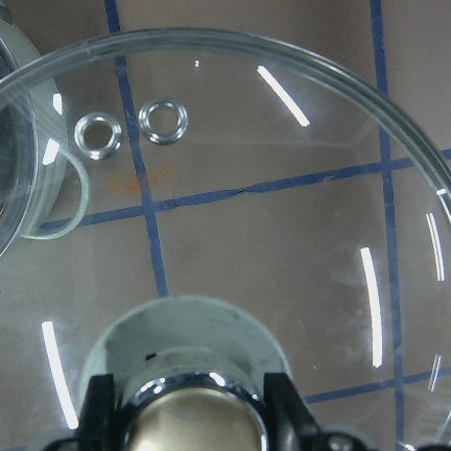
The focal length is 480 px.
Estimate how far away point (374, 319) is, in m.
0.50
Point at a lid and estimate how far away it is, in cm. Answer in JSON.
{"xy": [256, 202], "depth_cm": 47.2}
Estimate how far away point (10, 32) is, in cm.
34.1
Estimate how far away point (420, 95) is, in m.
0.46
